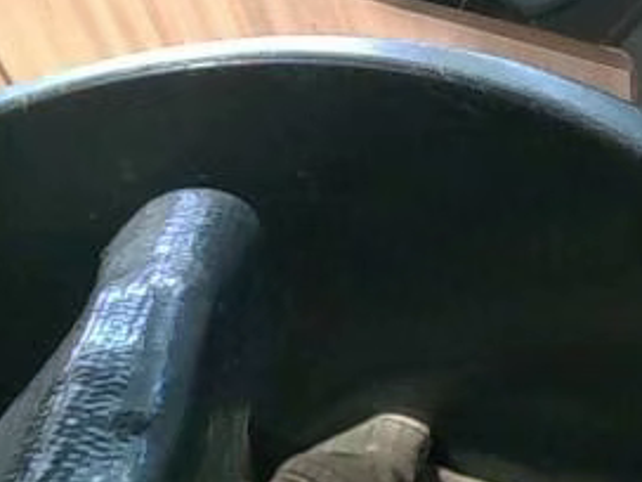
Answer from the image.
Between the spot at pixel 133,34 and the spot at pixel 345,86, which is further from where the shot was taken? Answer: the spot at pixel 133,34
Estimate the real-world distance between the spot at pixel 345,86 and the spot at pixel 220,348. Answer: 4.1 inches
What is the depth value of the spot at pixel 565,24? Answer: 17.9 inches
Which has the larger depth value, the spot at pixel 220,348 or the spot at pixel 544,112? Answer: the spot at pixel 544,112
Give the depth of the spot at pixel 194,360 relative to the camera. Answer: 2.8 inches
